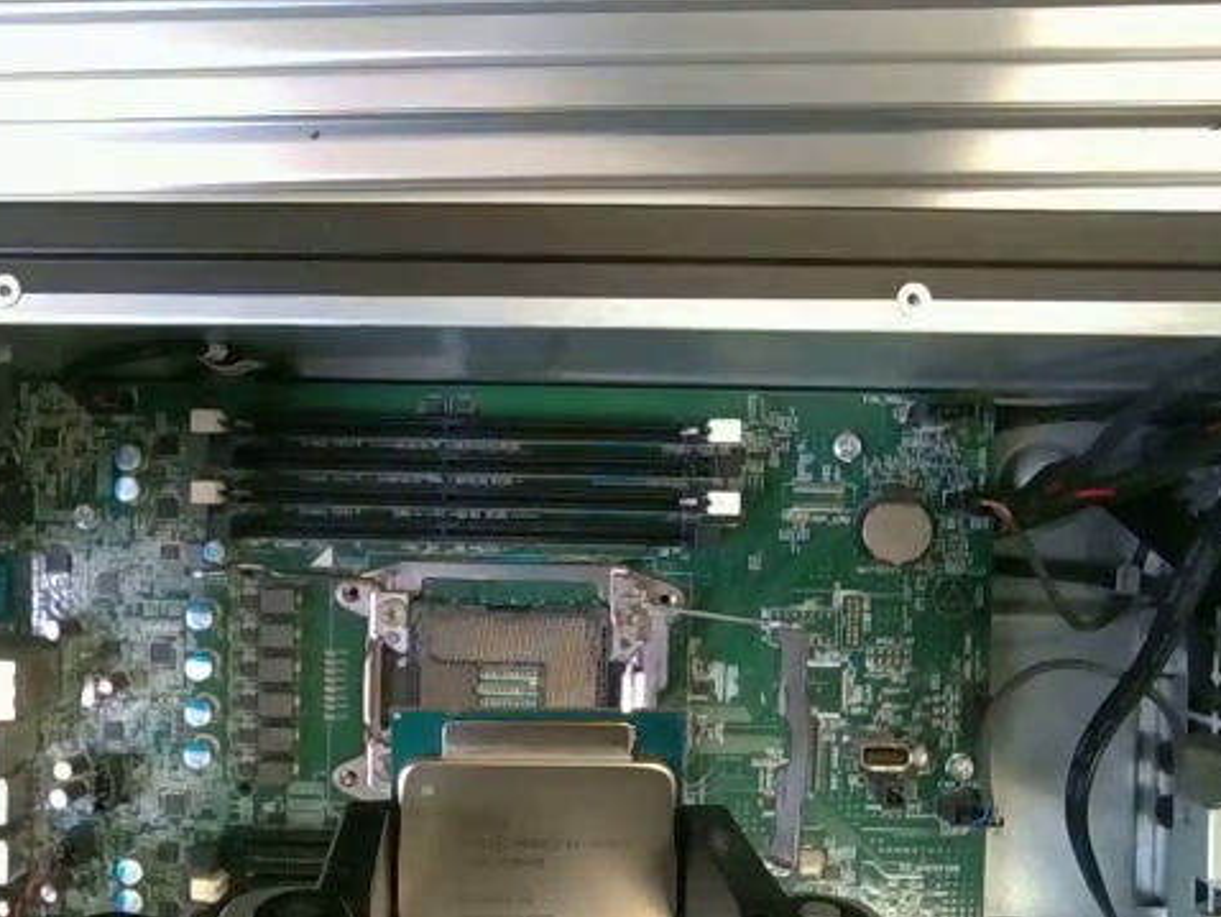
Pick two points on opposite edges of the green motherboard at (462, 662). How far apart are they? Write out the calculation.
Real span: about 28.4 cm
Endpoints: (56, 656), (986, 672)
Span in the image = sqrt((986 - 56)^2 + (672 - 656)^2) = 930 px
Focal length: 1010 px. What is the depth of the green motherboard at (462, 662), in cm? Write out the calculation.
Depth = focal length * real span / span in the image = 1010 * 28.4 / 930 = 30.8 cm
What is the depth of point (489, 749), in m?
0.149
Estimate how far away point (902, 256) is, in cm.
15.0
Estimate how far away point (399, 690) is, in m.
0.301
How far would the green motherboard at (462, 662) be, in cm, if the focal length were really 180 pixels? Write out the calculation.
Depth = focal length * real span / span in the image = 180 * 28.4 / 930 = 5.5 cm
